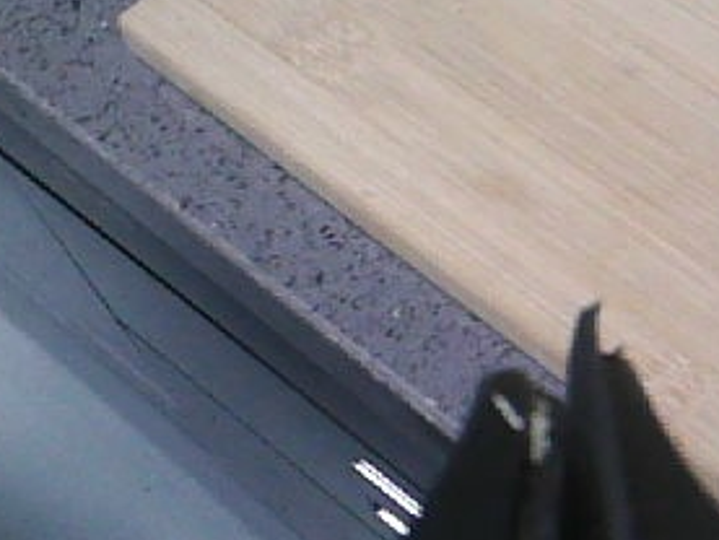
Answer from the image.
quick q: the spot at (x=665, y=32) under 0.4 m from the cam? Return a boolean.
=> true
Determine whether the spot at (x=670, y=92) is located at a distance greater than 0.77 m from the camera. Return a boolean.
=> false
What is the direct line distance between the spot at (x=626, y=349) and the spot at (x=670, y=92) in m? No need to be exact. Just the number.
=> 0.08
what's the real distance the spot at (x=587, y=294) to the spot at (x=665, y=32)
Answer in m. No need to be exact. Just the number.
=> 0.08
